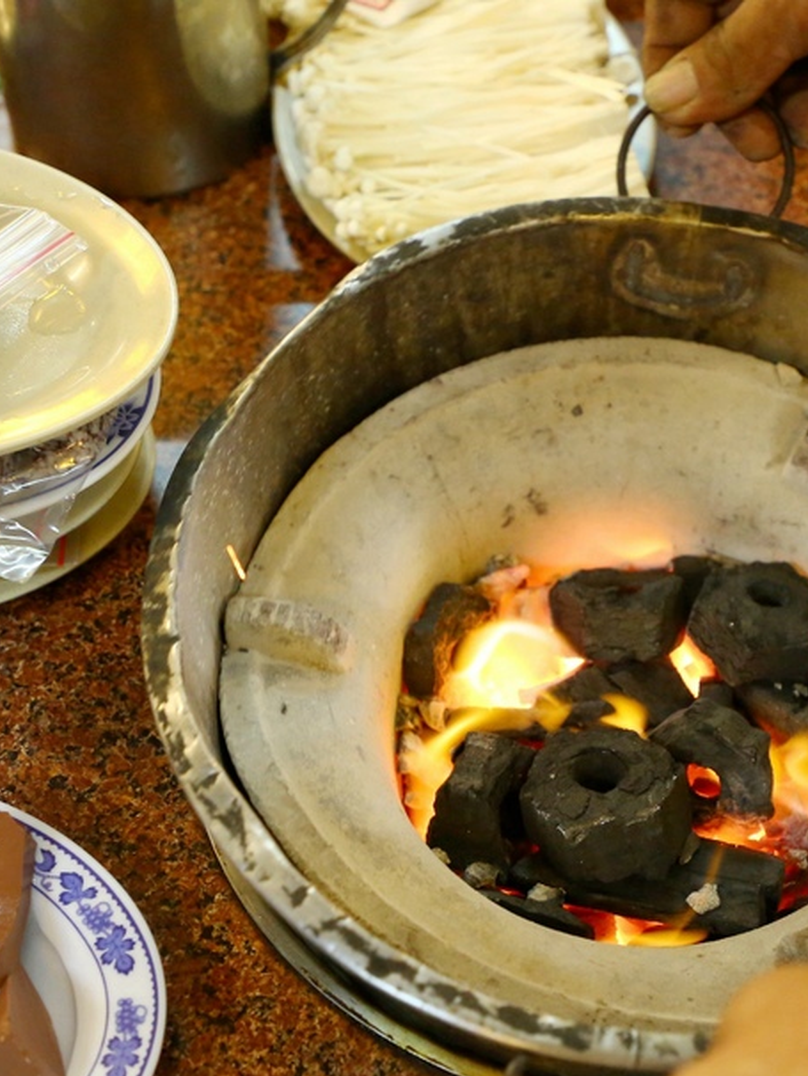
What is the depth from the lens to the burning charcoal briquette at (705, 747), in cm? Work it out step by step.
Edge pixels: (672, 714), (771, 814)
Actual size parallel to the image plane: about 4.5 cm
Size in pixels = sqrt((771 - 672)^2 + (814 - 714)^2) = 141 px
Focal length: about 2660 px
Distance = focal length * actual size / size in pixels = 2660 * 4.5 / 141 = 84.9 cm
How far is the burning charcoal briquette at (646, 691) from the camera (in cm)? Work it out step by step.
Edge pixels: (612, 665), (654, 728)
Actual size parallel to the image plane: about 2.5 cm
Size in pixels = sqrt((654 - 612)^2 + (728 - 665)^2) = 76 px
Distance = focal length * actual size / size in pixels = 2660 * 2.5 / 76 = 87.5 cm
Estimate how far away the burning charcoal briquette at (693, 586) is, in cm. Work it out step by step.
Edge pixels: (688, 554), (688, 615)
Actual size parallel to the image plane: about 2.0 cm
Size in pixels = 615 - 554 = 61 px
Distance = focal length * actual size / size in pixels = 2660 * 2.0 / 61 = 87.2 cm
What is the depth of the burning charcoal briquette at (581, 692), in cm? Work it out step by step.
Edge pixels: (563, 726), (619, 688)
Actual size parallel to the image plane: about 2.2 cm
Size in pixels = sqrt((619 - 563)^2 + (726 - 688)^2) = 68 px
Distance = focal length * actual size / size in pixels = 2660 * 2.2 / 68 = 86.1 cm
